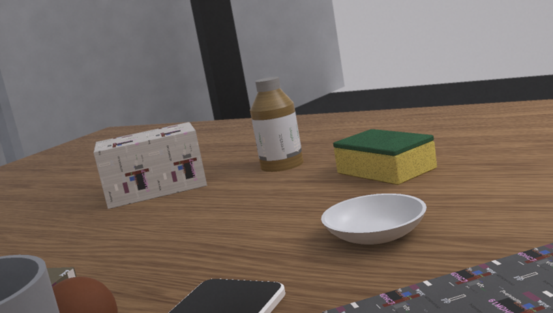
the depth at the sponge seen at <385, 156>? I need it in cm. 64.4
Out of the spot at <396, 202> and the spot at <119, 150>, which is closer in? spot at <396, 202>
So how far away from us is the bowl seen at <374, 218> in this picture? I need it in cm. 55.2
